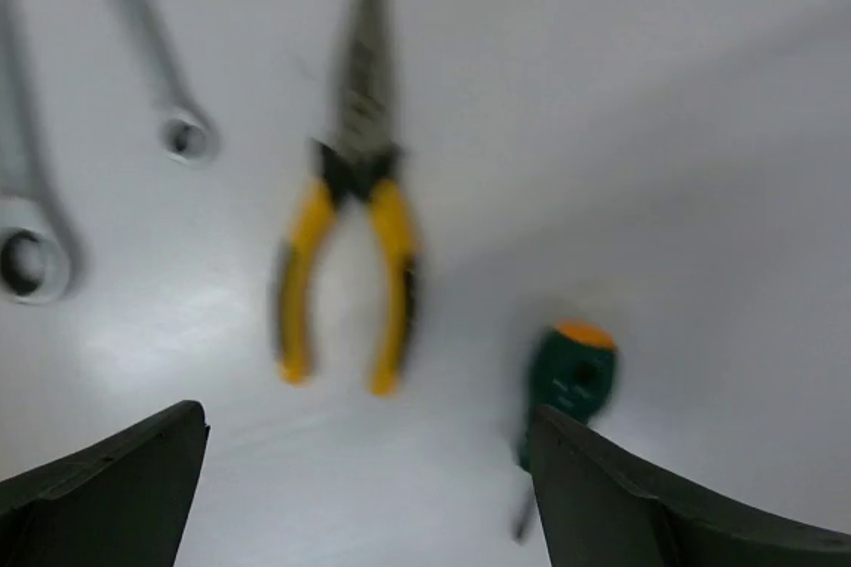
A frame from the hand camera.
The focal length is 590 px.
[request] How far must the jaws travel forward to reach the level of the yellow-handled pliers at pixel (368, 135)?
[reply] 12.8 centimetres from the fingertips.
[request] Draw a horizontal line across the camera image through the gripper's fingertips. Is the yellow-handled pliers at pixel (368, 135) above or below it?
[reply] In the camera image, the yellow-handled pliers at pixel (368, 135) is above the gripper's fingertips.
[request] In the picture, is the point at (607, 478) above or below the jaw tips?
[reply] The point at (607, 478) appears below the jaw tips in the picture.
